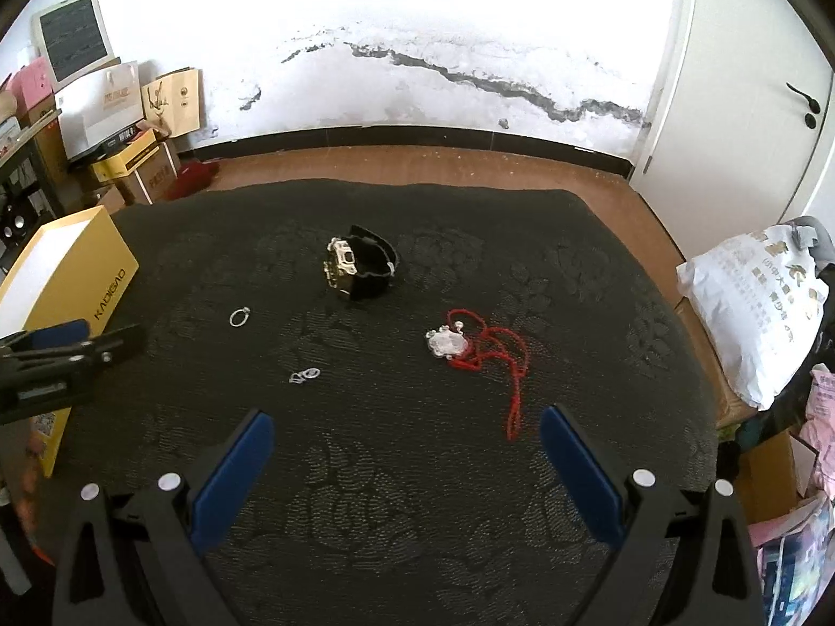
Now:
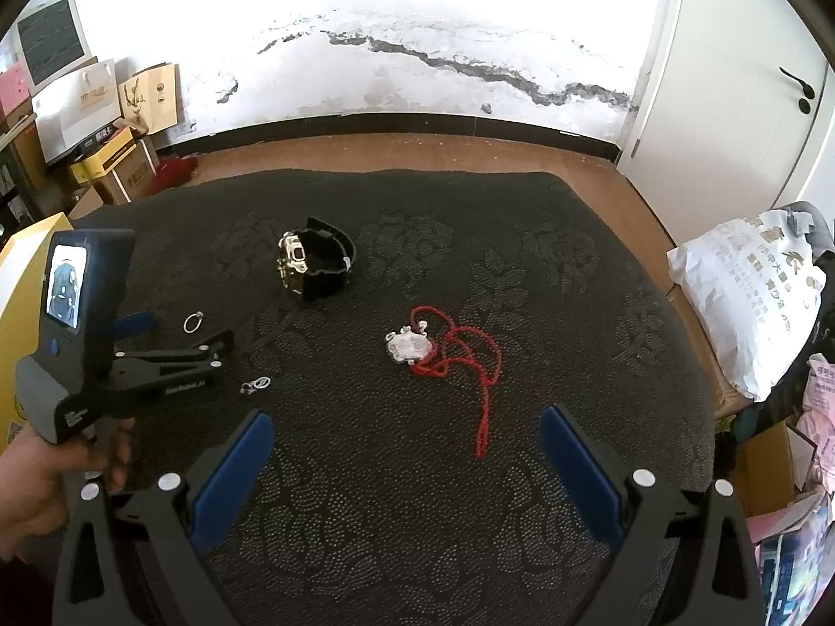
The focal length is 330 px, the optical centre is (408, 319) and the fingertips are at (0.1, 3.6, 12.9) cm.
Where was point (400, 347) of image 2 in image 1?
[440, 344]
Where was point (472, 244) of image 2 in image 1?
[499, 256]
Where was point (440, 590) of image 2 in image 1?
[474, 563]
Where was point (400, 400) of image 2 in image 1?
[440, 390]
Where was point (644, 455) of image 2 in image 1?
[649, 450]
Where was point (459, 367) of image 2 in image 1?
[491, 363]
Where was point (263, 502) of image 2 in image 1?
[310, 483]
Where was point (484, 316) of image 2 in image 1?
[512, 319]
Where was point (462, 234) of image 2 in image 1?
[491, 246]
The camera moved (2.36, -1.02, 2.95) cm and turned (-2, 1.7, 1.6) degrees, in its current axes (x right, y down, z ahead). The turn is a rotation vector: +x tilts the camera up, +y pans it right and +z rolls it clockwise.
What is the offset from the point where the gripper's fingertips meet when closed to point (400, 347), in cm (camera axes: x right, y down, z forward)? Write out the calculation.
Same point in image 1: (440, 344)
Lens distortion: small
Corrected for the turn = (440, 344) rotated by (2, -1.7, -1.6) degrees = (431, 332)
Shift in x = 431 - 400 = 31 px
Pixels from centre = 431 - 408 = 23 px
Depth = (focal length * move right - pixels from centre * move ahead) / shift = (330 * 2.36 - 23 * 2.95) / 31 = (778.8 - 67.85) / 31 = 710.95 / 31 = 22.9 cm
Right of the camera = (x - centre x) * depth / focal length = (400 - 408) * 22.9 / 330 = -0.6 cm
Down from the camera = (y - centre y) * depth / focal length = (347 - 319) * 22.9 / 330 = 1.9 cm
Offset = (right, down, depth) - fingertips = (-0.6, 1.9, 22.9) - (0.1, 3.6, 12.9) = (-0.7, -1.7, 10.0) cm
Would the fingertips close on that exact spot? no
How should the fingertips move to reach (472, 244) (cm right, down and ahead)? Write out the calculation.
Same point in image 1: (499, 256)
Lens distortion: too large to triangulate
Depth: about 31.0 cm
Right of the camera: about 6.2 cm
Down from the camera: about -7.2 cm
Offset = (right, down, depth) - fingertips = (6.2, -7.2, 31.0) - (0.1, 3.6, 12.9) = (6.1, -10.8, 18.1) cm
Would the fingertips close on that exact spot? no
